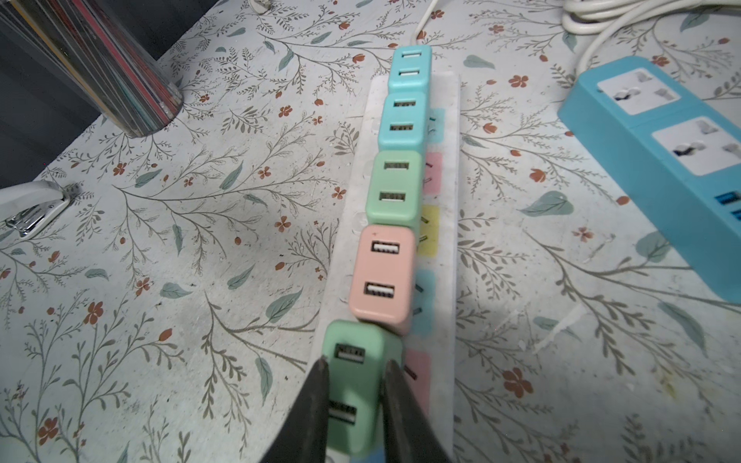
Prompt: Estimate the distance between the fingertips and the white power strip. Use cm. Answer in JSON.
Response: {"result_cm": 8.6}

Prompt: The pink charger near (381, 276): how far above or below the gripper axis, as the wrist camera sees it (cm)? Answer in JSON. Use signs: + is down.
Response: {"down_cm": -2.0}

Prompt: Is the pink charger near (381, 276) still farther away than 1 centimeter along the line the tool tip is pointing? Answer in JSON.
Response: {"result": true}

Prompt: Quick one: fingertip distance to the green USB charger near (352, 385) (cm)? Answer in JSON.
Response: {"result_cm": 0.4}

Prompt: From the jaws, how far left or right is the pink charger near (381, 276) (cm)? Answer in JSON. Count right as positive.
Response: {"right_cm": 1.2}

